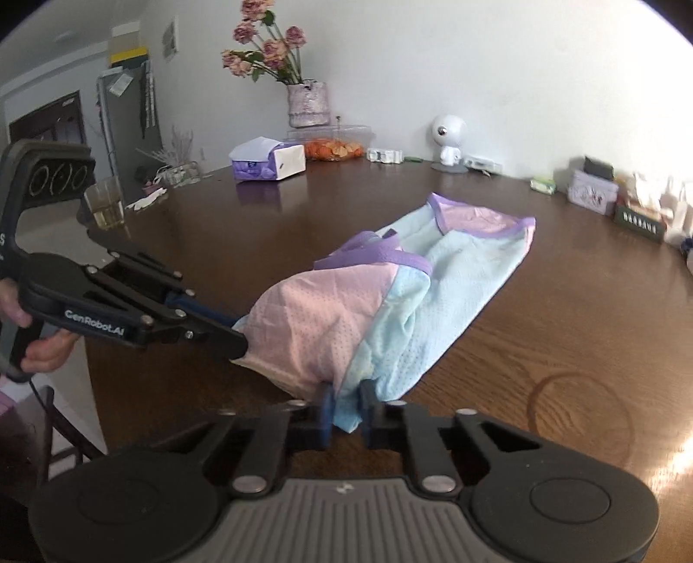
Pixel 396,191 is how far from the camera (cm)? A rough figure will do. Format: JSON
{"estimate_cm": 49}
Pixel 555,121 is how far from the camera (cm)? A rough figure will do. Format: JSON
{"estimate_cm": 47}
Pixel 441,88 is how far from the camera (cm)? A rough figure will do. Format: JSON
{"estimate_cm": 62}
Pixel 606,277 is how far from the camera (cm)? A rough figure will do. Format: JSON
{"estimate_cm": 26}
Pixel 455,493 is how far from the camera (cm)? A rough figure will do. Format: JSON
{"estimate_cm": 5}
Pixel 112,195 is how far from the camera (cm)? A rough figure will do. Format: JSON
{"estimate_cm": 52}
